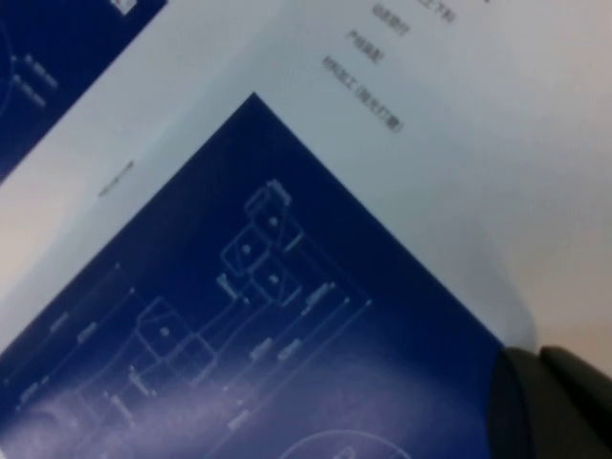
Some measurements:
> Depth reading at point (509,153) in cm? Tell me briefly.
12.2 cm or so.
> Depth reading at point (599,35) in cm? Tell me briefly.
11.8 cm or so.
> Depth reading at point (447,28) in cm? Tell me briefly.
12.4 cm or so.
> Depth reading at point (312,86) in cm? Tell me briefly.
13.0 cm or so.
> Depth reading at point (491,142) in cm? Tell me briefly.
12.2 cm or so.
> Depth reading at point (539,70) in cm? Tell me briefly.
12.0 cm or so.
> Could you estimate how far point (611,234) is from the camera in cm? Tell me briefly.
11.8 cm, roughly.
